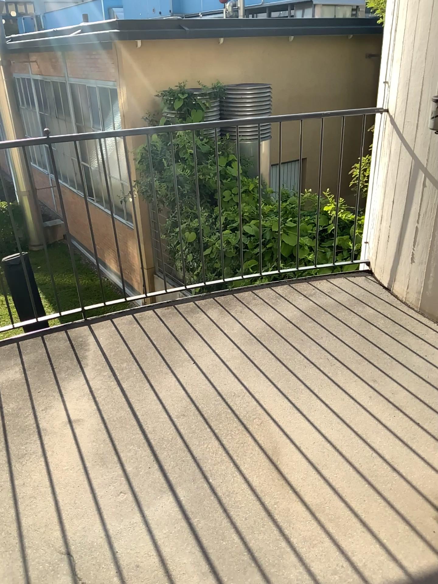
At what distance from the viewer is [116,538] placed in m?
1.56

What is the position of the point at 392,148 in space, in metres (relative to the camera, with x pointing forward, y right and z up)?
(2.83, 1.00, 0.83)

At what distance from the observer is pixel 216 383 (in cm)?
228

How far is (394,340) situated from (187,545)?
1.53m

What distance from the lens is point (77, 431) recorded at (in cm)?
201

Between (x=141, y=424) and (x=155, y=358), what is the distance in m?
0.49

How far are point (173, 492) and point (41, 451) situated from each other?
0.58 meters

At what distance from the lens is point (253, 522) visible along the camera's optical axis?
160 cm

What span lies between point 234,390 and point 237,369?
155 mm

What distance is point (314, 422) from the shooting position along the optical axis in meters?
2.03

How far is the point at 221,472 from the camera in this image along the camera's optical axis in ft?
5.91

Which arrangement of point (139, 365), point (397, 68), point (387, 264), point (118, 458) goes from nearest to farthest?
point (118, 458), point (139, 365), point (397, 68), point (387, 264)

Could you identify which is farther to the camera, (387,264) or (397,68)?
(387,264)

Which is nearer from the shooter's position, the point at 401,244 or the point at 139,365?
the point at 139,365

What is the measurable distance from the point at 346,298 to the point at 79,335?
158 cm

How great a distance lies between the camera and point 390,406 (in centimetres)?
210

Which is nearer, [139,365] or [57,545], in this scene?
[57,545]

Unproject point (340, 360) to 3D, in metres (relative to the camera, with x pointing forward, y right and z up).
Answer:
(2.41, 0.59, -0.35)

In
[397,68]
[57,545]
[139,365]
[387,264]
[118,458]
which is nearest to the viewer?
[57,545]

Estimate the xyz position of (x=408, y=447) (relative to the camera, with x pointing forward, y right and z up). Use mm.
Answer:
(1879, 727, -605)

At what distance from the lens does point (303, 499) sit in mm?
1677

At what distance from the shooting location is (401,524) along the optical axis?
1578 millimetres

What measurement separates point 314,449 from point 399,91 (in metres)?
1.98
